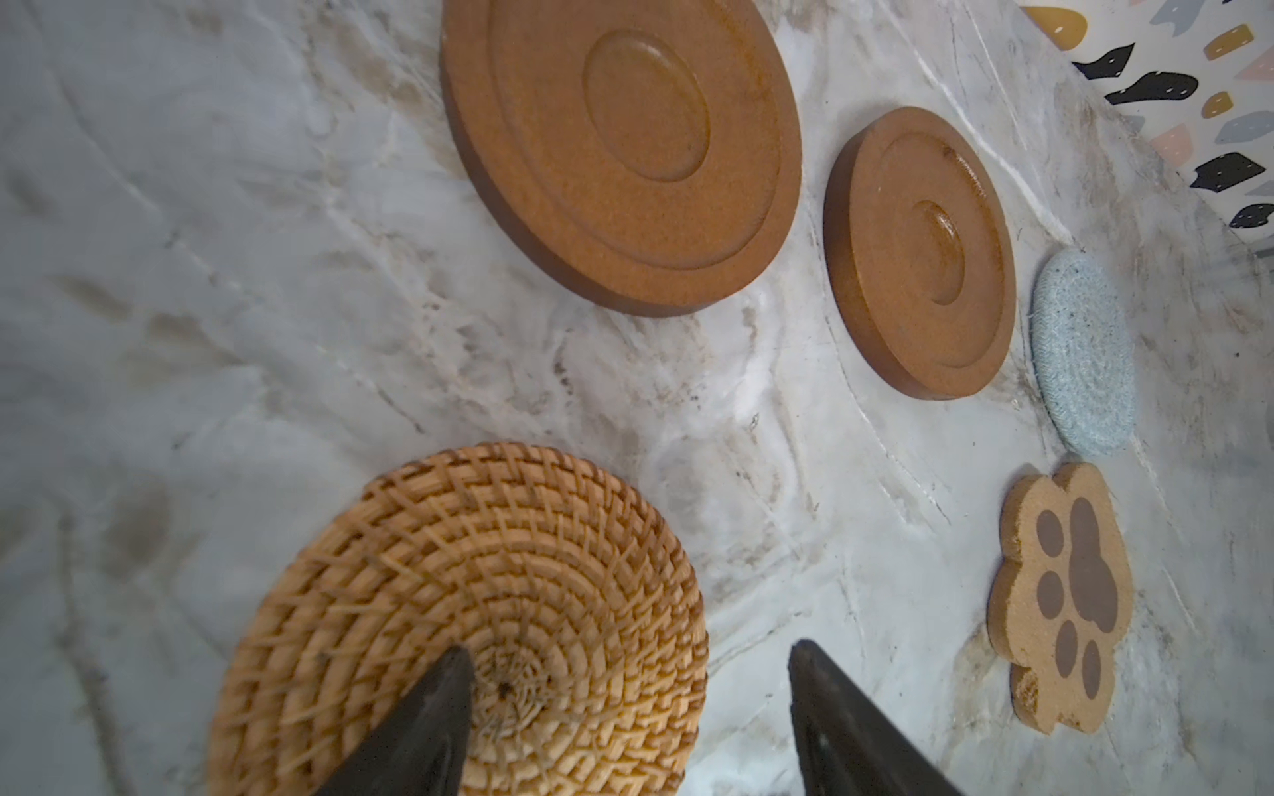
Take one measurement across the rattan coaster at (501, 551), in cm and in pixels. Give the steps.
Physical span ≈ 10.0 cm
Opposite edges: (254, 619), (704, 619)
Span in the image = 704 - 254 = 450 px
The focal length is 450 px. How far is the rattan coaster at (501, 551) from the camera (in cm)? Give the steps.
Distance = focal length × physical span / span in the image = 450 × 10.0 / 450 = 10.0 cm
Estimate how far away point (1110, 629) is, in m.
0.226
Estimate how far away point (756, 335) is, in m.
0.146
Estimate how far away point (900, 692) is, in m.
0.163
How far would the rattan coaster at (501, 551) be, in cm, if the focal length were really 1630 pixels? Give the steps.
Distance = focal length × physical span / span in the image = 1630 × 10.0 / 450 = 36.2 cm
